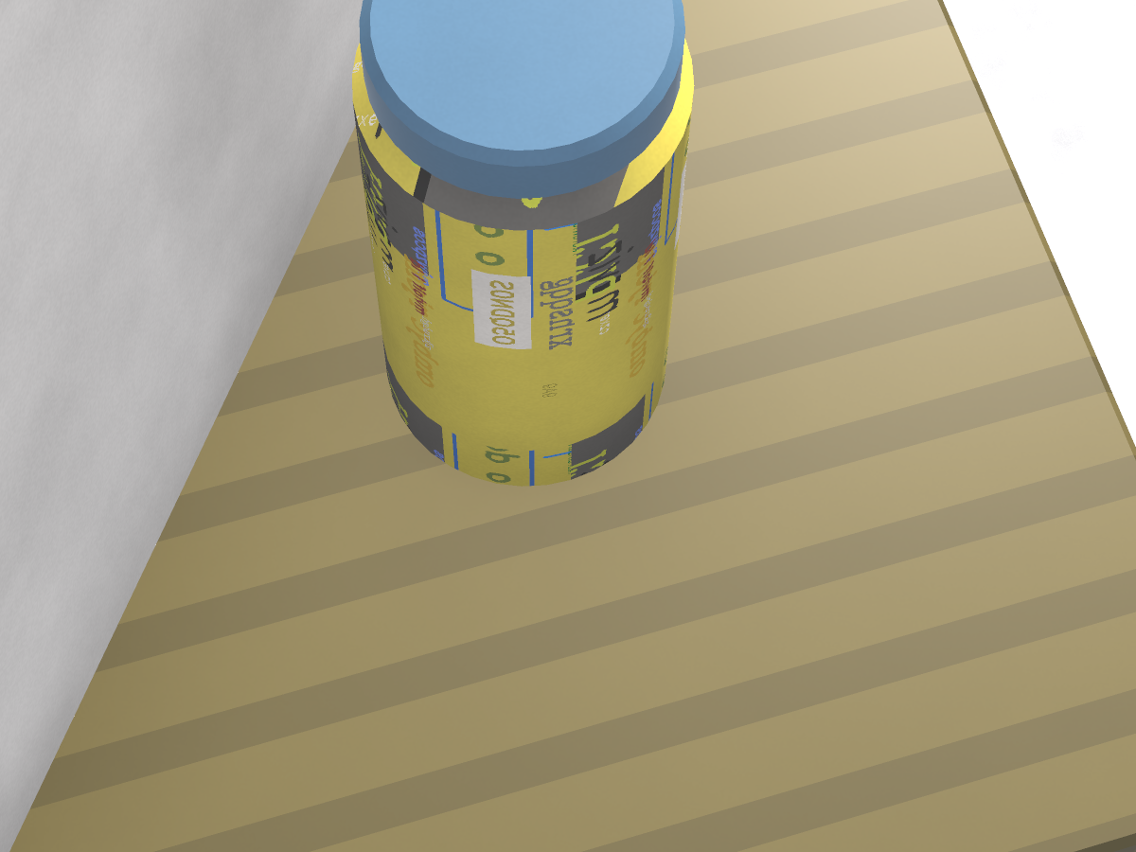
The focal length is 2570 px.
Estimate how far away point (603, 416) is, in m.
0.537
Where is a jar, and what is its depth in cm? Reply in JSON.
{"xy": [523, 221], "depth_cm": 45.5}
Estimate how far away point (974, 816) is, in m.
0.536
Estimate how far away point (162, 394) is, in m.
0.527
